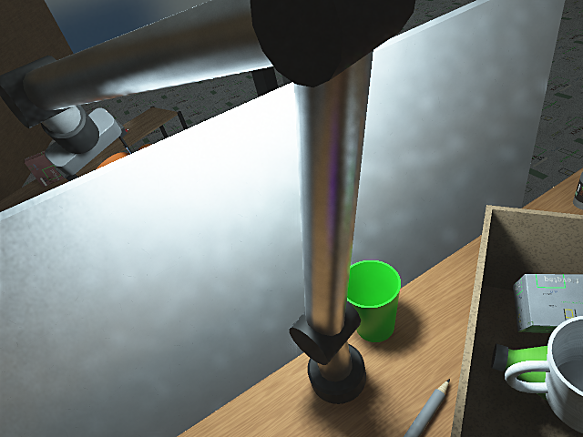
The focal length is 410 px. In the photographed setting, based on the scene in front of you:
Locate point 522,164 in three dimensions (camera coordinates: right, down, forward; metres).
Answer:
(0.554, -0.130, 0.976)

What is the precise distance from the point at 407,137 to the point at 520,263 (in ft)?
0.912

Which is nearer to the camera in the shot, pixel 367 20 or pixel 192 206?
pixel 367 20

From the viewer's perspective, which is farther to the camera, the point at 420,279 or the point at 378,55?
the point at 420,279

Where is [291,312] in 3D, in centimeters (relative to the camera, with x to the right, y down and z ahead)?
(-0.1, 18.7, 80.7)

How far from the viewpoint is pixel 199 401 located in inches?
31.48

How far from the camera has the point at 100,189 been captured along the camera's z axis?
0.496m

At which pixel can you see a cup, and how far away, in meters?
(374, 291), 0.660 meters

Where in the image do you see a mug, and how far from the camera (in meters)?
(556,384), 0.365 meters

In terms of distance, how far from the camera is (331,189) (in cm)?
30.4

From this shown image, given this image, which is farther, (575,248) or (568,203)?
(568,203)

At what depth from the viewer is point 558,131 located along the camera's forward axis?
2.113 meters

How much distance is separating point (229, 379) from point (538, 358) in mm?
560

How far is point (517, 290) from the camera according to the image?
537 millimetres

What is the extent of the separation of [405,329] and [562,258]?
0.807 feet

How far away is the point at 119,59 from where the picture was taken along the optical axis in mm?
332

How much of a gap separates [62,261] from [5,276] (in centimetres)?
6.2

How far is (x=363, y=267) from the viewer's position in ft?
2.077

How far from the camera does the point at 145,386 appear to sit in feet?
2.306
